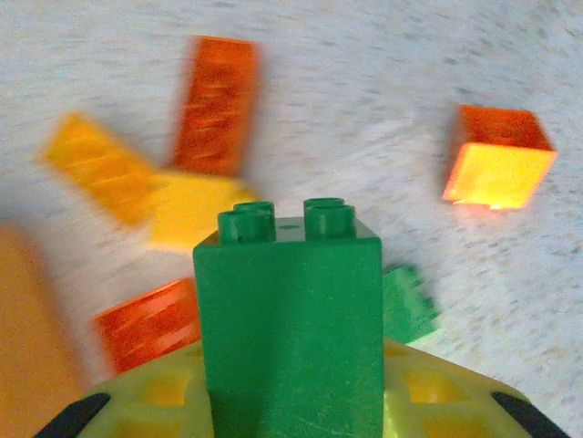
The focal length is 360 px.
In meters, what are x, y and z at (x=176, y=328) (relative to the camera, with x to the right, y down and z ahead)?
(-0.054, 0.048, 0.163)

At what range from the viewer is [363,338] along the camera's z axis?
0.203 ft

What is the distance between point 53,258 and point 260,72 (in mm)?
151

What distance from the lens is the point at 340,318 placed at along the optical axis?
0.203 ft

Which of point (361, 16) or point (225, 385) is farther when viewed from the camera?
point (361, 16)

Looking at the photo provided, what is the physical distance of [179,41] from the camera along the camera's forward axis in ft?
0.612

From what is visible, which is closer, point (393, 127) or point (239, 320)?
point (239, 320)

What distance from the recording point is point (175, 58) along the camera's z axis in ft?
0.613

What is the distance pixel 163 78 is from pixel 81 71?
0.050 m

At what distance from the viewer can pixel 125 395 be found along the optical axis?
0.205 ft

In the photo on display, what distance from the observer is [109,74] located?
0.632 feet

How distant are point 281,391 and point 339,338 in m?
0.014

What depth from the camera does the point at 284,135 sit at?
17.7 centimetres

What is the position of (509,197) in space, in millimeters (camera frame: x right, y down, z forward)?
(89, -10, 145)

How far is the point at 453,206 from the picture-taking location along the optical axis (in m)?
0.164

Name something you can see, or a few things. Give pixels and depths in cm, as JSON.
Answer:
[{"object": "green lego", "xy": [290, 311], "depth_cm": 6.2}]

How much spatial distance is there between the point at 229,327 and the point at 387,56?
0.157 metres

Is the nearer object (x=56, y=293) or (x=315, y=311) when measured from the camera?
(x=315, y=311)
